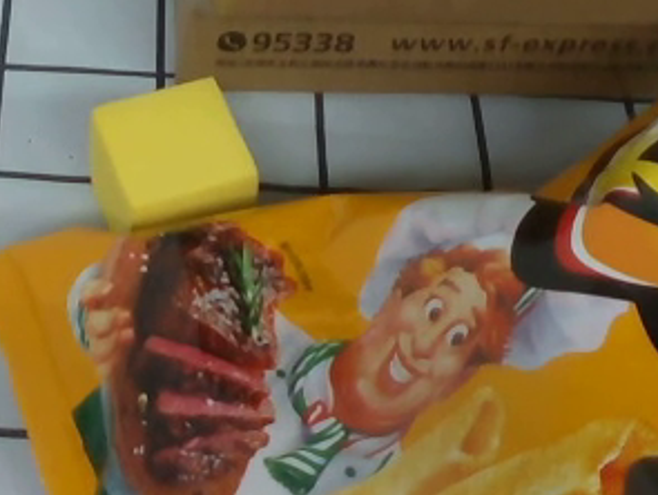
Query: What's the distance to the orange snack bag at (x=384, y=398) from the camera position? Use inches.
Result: 11.3 in.
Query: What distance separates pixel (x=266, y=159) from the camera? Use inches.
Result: 15.9 in.
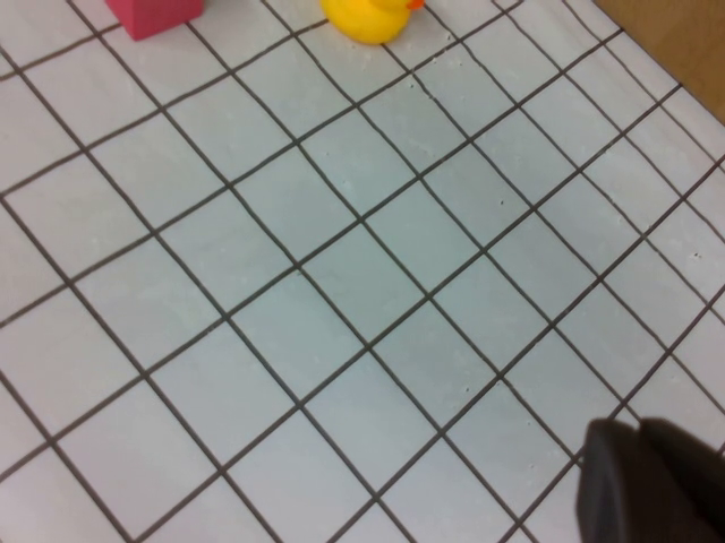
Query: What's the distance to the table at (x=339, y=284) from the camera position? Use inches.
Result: 12.1 in.
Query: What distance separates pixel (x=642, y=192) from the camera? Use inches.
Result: 14.7 in.
